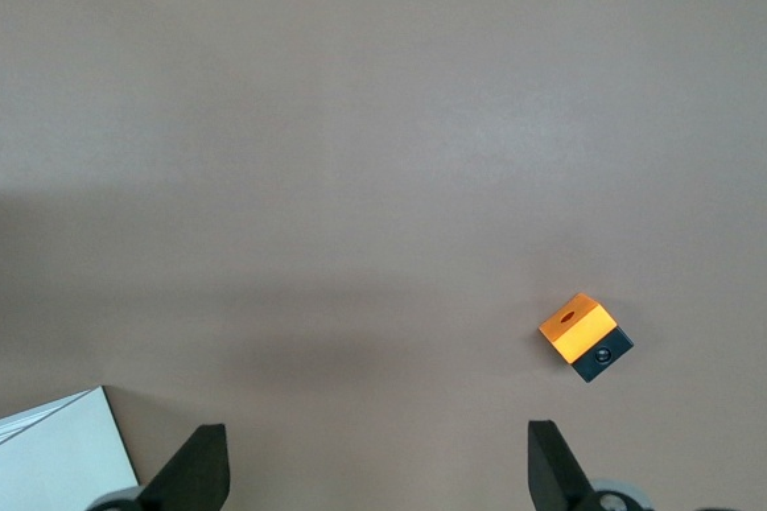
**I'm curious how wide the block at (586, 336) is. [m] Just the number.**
0.088

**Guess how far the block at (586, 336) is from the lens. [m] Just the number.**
0.585

